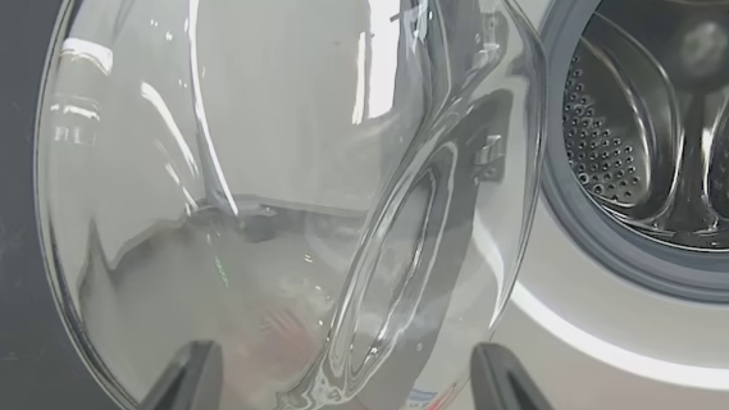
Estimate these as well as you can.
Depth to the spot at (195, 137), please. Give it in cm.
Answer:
That's 22.8 centimetres.
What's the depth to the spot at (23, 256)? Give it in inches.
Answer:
About 8.0 inches from the camera.
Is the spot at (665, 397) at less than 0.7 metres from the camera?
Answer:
Yes
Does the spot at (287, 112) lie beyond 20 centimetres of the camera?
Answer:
Yes
